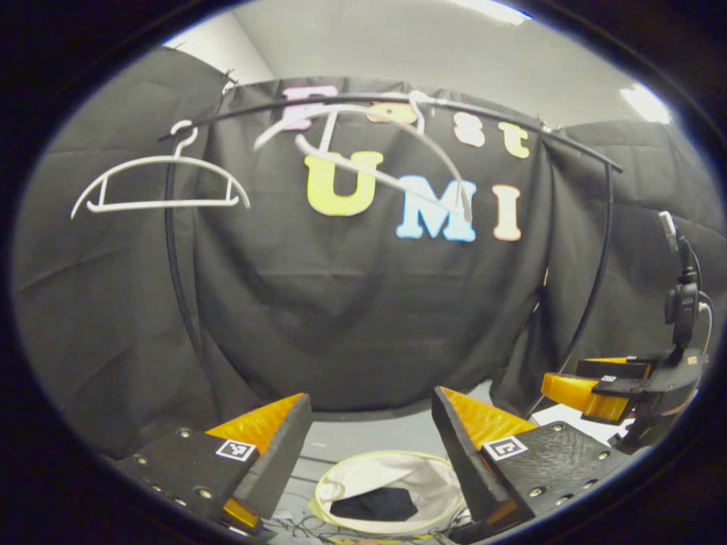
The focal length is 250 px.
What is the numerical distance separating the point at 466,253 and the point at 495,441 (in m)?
0.487

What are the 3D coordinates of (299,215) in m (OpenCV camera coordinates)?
(-0.129, -0.131, 0.464)

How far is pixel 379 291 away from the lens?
0.514m

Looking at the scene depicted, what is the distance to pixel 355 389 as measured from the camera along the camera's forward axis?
59.8 centimetres

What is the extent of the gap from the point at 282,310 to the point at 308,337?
0.317 feet

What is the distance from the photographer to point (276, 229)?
470 mm

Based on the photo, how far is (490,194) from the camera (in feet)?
1.521

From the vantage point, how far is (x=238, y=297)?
20.10 inches

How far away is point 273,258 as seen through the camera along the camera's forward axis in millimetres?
486

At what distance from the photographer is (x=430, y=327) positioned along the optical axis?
1.773 feet

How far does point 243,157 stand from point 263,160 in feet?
0.179

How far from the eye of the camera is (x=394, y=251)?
0.488m

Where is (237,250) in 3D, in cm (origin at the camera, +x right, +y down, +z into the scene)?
(-27.8, -5.5, 47.9)

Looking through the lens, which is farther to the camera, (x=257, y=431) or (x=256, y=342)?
(x=256, y=342)

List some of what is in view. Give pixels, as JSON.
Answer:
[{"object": "thin black curved metal rail", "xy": [581, 147]}]

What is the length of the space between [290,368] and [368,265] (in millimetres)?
372

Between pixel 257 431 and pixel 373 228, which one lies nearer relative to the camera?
pixel 257 431
